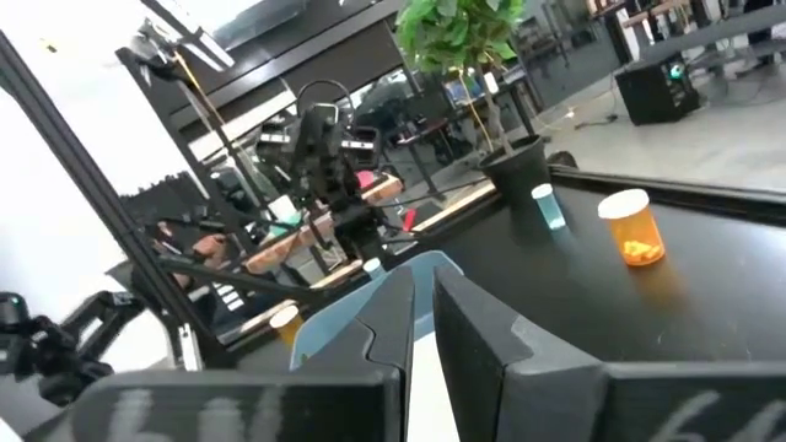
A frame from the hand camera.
How far do the fingertips need to slide left or right to match up with the white cap at pixel (626,203)? A rough figure will do. 22 centimetres right
how far forward along the gripper's pointing direction is the white cap at pixel (626,203) relative to the finger tips
A rough figure will do. About 28 centimetres
